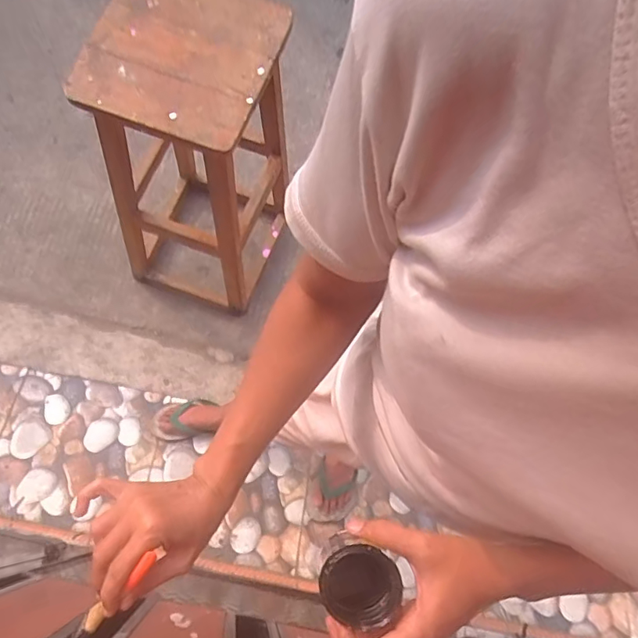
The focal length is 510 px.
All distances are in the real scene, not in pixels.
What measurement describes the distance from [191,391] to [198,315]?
231 mm

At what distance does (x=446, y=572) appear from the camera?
0.36m

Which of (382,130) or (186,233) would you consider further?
(186,233)

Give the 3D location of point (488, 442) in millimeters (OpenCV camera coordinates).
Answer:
(84, 63, 265)

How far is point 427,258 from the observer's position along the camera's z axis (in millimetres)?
241

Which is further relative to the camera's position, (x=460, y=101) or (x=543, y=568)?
(x=543, y=568)

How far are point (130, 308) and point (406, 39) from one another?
1.39 metres

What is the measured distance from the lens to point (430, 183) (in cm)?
22.0

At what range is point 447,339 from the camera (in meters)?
0.25

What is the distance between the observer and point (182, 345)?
1.43 m

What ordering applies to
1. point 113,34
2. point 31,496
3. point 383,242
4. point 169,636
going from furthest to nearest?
point 31,496 > point 113,34 > point 169,636 > point 383,242

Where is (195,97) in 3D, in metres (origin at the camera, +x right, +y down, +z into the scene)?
(-0.207, -0.362, 0.864)

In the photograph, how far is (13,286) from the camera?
1.44 metres

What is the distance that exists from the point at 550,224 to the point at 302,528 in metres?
1.17

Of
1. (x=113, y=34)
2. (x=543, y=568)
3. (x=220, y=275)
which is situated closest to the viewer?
(x=543, y=568)

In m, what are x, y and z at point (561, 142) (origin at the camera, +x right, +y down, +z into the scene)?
(0.080, -0.058, 0.190)

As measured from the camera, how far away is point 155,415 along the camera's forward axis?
128.2 cm

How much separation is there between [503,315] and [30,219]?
63.81 inches

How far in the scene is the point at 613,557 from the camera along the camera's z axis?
264 millimetres

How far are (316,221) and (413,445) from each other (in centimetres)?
18.8

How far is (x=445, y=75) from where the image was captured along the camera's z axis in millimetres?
192

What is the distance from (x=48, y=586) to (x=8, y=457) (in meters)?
0.69

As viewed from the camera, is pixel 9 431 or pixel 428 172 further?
pixel 9 431
